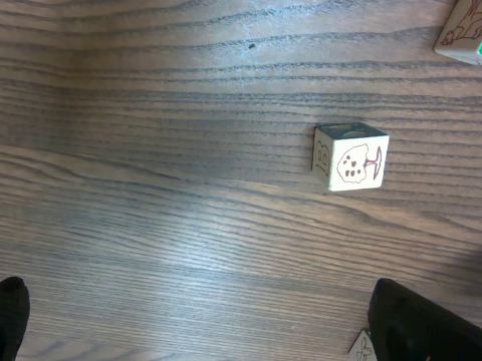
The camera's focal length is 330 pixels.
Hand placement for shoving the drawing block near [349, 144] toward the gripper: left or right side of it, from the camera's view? Right.
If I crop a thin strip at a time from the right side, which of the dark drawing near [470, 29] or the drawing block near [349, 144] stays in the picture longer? The drawing block.
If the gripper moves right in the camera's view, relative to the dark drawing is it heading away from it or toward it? Toward it.
